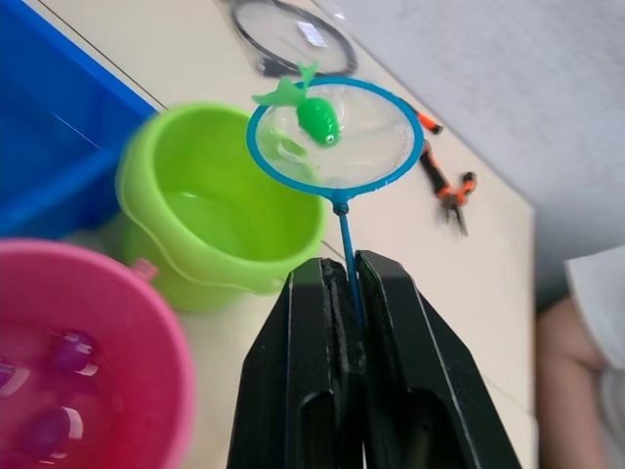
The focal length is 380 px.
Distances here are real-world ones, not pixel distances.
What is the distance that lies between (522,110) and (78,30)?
559 millimetres

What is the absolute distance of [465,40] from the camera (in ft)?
1.730

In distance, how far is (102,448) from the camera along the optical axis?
0.594 feet

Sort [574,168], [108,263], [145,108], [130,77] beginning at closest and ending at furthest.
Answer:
[108,263] < [145,108] < [130,77] < [574,168]

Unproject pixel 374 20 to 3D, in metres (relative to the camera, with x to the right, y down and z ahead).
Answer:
(0.090, -0.307, 0.548)

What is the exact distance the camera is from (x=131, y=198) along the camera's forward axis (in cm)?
18.0

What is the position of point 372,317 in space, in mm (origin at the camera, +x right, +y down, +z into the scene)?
(11, 16, 71)

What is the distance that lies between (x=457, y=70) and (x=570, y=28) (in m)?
0.141

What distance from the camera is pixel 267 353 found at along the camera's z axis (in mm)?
64

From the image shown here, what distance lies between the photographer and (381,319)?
0.221 feet

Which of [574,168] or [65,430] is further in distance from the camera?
[574,168]

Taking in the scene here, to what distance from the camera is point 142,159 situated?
7.16 inches

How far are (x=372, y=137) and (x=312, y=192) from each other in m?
0.042

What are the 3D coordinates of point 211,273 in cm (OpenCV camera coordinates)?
(-4.8, 2.0, 18.1)

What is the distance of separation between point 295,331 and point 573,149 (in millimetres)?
653

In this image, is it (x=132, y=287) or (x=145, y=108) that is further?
(x=145, y=108)

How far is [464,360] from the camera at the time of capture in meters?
0.062

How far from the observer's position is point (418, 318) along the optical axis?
0.216ft

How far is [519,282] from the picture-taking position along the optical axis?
0.498 meters

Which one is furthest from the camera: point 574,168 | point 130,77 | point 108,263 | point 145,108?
point 574,168

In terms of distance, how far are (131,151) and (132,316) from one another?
8.0 cm

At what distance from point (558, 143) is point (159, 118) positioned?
585 millimetres
